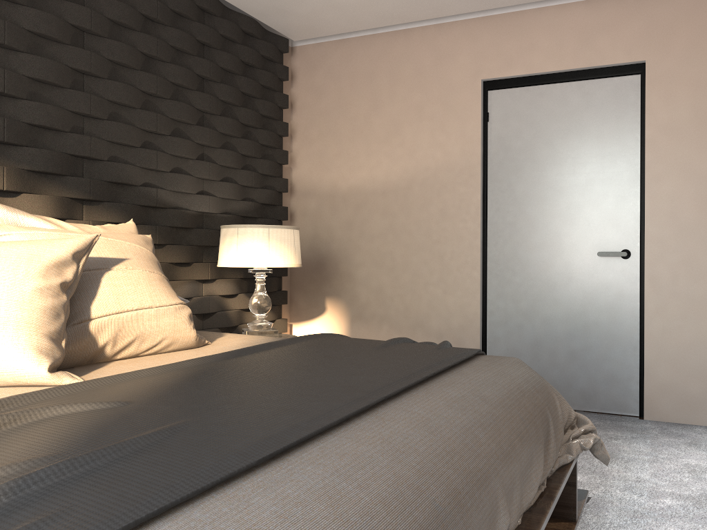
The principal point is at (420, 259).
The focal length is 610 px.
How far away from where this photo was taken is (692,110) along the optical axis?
3.44 meters

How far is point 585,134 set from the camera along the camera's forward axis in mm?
3723

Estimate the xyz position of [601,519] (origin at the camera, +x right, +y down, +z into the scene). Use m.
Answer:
(0.65, 0.93, 2.17)

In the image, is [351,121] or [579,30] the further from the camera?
[351,121]

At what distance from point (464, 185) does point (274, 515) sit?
327cm

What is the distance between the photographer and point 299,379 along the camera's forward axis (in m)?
1.47

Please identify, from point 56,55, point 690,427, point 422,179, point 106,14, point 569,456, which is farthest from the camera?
point 422,179

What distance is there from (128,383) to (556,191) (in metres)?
2.93

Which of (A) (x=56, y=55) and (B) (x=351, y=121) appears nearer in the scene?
(A) (x=56, y=55)

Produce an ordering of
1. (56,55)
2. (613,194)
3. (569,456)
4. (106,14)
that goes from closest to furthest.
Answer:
(569,456), (56,55), (106,14), (613,194)

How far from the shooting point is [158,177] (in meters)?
3.28

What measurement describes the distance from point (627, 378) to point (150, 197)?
2.88 meters

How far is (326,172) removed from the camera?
14.4 feet

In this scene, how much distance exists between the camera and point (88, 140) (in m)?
2.84

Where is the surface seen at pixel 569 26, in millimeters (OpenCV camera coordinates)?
(915, -1419, 3708)

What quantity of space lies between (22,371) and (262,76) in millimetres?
3063

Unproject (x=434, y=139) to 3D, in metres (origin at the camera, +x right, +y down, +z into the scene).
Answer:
(0.10, -0.80, 4.06)

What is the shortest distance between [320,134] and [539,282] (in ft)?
6.26

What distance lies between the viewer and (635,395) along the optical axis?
142 inches

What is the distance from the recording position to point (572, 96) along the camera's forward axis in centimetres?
375

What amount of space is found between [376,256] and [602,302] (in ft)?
5.04

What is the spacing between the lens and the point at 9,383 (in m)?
1.41
